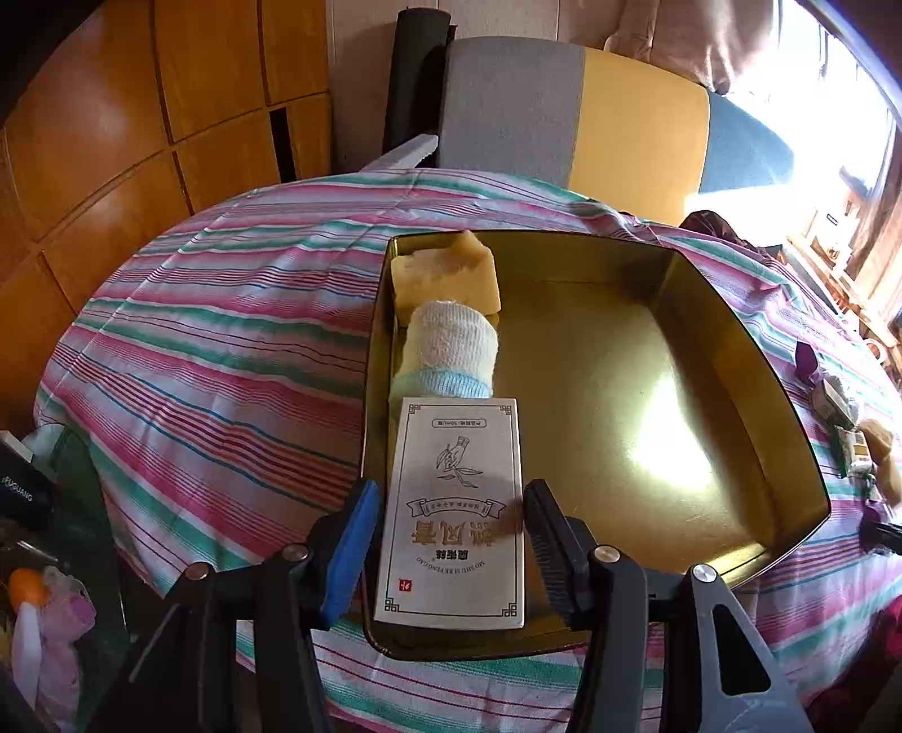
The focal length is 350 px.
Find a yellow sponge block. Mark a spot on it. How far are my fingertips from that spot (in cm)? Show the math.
Where the fingertips would meet: pixel (448, 485), depth ~ 13.1 cm
Yellow sponge block: pixel (458, 273), depth ~ 22.8 cm
Forward = object depth - fingertip depth = 22.8 - 13.1 = 9.7 cm
Right of the fingertips ~ 0.7 cm
Down from the fingertips ~ -11.8 cm
Distance = sqrt(forward**2 + right**2 + down**2) = sqrt(9.7**2 + 0.7**2 + (-11.8)**2) = 15.3 cm
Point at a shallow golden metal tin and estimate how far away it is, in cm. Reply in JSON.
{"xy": [662, 431], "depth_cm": 20.5}
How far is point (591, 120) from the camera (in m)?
0.637
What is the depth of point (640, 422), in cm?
20.9
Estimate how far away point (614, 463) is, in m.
0.192
